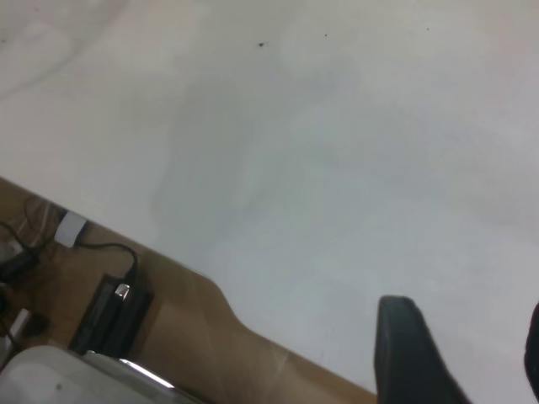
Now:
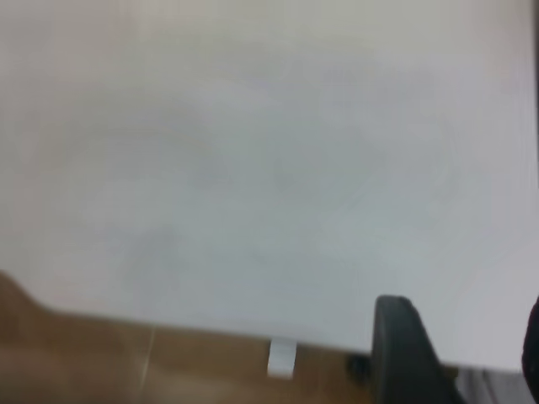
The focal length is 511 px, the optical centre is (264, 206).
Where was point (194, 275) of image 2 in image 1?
[369, 345]
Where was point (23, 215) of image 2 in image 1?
[237, 247]
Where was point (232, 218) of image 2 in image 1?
[418, 300]
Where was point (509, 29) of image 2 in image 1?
out of view
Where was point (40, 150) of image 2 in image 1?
[262, 193]
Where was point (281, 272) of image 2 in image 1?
[457, 369]
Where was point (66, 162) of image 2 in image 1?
[281, 208]
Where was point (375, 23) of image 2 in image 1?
out of view
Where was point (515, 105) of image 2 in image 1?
out of view
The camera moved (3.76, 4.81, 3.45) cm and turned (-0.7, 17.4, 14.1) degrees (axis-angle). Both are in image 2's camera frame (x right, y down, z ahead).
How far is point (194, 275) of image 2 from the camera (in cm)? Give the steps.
Match in image 1: (369, 345)
Lens distortion: small
Without the rotation = (369, 345) rotated by (0.7, -17.4, -14.1) degrees = (243, 325)
Shift in y = 325 - 275 = 50 px
Pixels from centre = 325 - 206 = 119 px
Depth = (focal length · move down - pixels from centre · move ahead) / shift = (511 · 4.81 - 119 · 3.45) / 50 = (2457.91 - 410.55) / 50 = 2047.36 / 50 = 40.9 cm
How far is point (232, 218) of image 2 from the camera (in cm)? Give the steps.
Match in image 1: (418, 300)
Lens distortion: small
Without the rotation = (418, 300) rotated by (0.7, -17.4, -14.1) degrees = (276, 269)
Shift in y = 269 - 218 = 51 px
Pixels from centre = 269 - 206 = 63 px
Depth = (focal length · move down - pixels from centre · move ahead) / shift = (511 · 4.81 - 63 · 3.45) / 51 = (2457.91 - 217.35) / 51 = 2240.56 / 51 = 43.9 cm
